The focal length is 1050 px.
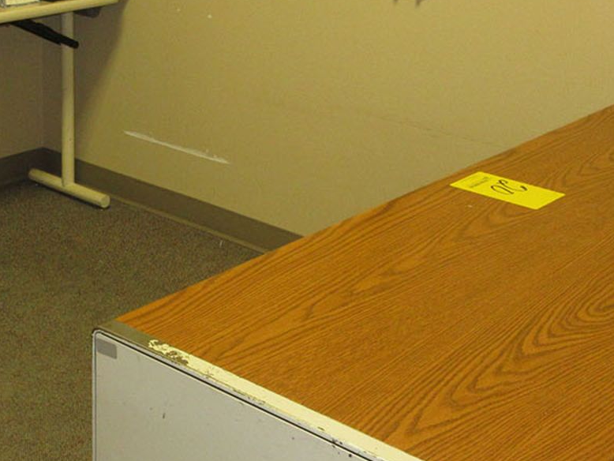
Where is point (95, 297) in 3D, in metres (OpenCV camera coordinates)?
(-0.62, 0.20, 3.05)

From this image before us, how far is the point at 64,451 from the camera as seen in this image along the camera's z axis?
2.33 meters

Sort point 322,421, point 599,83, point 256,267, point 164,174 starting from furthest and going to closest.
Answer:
1. point 164,174
2. point 599,83
3. point 256,267
4. point 322,421

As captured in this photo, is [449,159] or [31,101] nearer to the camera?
[449,159]

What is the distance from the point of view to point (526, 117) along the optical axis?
2889 mm

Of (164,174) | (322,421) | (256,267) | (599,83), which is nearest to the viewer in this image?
(322,421)

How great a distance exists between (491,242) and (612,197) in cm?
34

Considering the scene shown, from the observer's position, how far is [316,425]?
1074mm

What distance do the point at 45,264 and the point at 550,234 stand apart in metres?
2.00

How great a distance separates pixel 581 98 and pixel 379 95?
22.5 inches

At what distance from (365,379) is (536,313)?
0.30 m

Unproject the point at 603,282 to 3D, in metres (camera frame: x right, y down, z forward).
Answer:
(0.39, 0.07, 1.49)

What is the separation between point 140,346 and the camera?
119 centimetres

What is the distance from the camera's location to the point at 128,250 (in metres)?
3.39

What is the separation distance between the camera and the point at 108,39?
3687 mm

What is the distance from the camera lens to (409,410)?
113 centimetres

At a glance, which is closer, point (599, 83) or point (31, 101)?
point (599, 83)

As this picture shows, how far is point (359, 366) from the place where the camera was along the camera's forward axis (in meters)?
1.21

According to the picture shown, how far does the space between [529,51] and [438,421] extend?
1892mm

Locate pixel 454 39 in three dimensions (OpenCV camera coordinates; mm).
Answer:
(386, -511, 2945)

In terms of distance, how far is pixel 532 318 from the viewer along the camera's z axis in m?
1.37

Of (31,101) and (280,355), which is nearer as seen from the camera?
(280,355)

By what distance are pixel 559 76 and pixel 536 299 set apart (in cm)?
151
